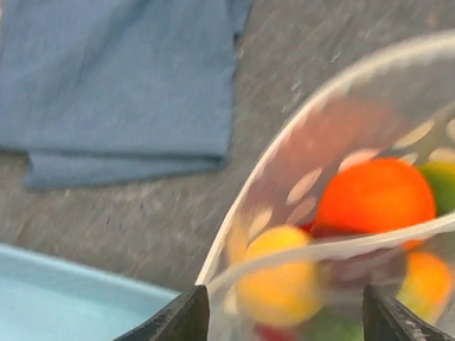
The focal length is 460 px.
(1) Which way should I jog the tool to line it up with the light-blue basket at pixel 0,315, left or right?
Solution: left
(2) What forward distance along the gripper's pointing direction separates the fingertips from the light-blue basket at pixel 0,315?
Solution: about 120 millimetres
